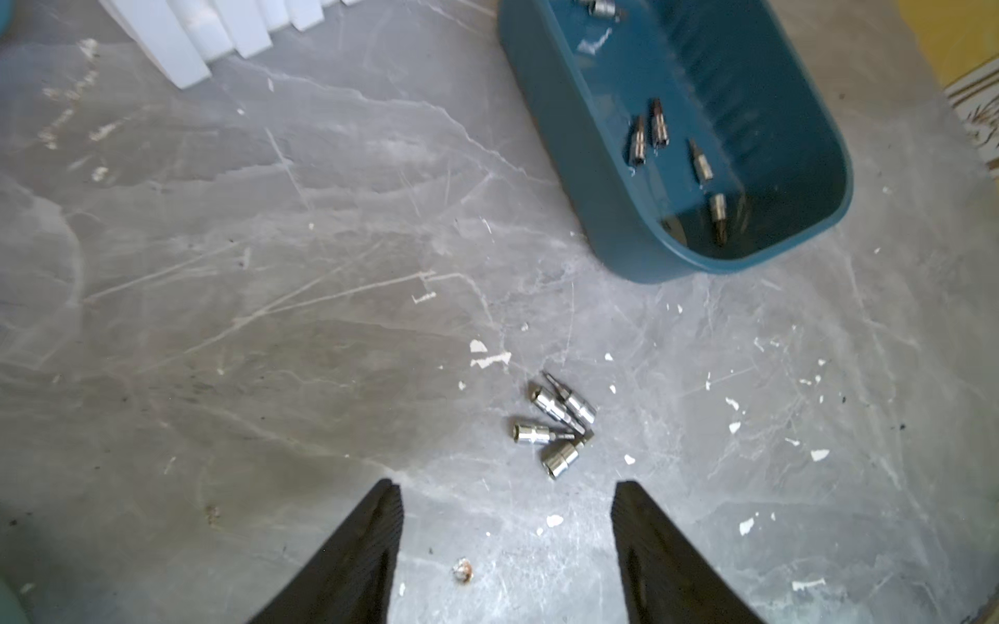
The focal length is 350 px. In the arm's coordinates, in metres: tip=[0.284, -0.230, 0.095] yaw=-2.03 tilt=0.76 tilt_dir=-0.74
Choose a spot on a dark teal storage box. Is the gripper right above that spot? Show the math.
Dark teal storage box: pixel (705, 55)
Going straight down, the gripper lands at: (458, 453)
Offset right in the image ≈ 0.175 m
Offset up in the image ≈ 0.257 m
Image right, in the arm's axes = (cos(yaw), sin(yaw)) = (cos(-2.03), sin(-2.03)) = (-0.443, -0.896)
Image up, in the arm's axes = (-sin(yaw), cos(yaw)) = (0.896, -0.443)
Move = offset right × image right + offset up × image up = 0.175 × (-0.443, -0.896) + 0.257 × (0.896, -0.443) = (0.153, -0.271) m
Goal = tip + move = (0.284, -0.230) + (0.153, -0.271) = (0.437, -0.501) m
Distance to move = √(0.153² + (-0.271)²) = 0.311 m
Lined up (within 0.02 m)? 0.311 ≥ 0.02, so no
